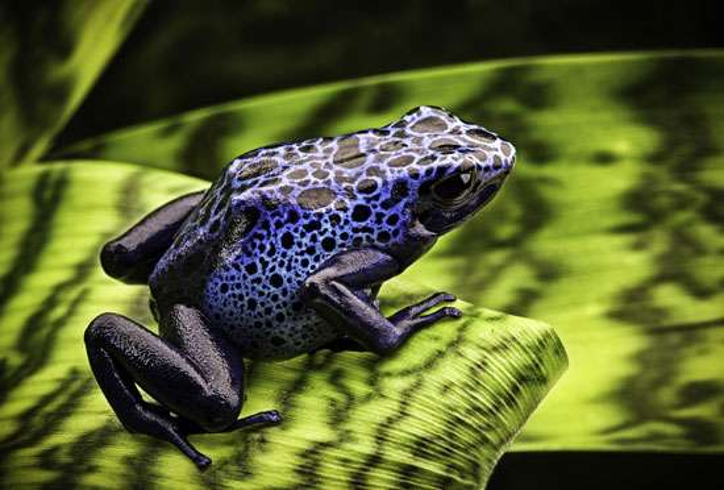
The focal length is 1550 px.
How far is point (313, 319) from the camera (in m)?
0.139
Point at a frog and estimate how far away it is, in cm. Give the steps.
Pixel: (286, 268)
Opposite edges: (100, 386), (495, 133)
Span in the image = √((495 - 100)² + (386 - 133)²) = 469 px
True span ≈ 4.2 cm
Distance = focal length × true span / span in the image = 1550 × 4.2 / 469 = 13.9 cm
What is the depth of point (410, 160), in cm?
14.0
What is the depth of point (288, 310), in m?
0.139
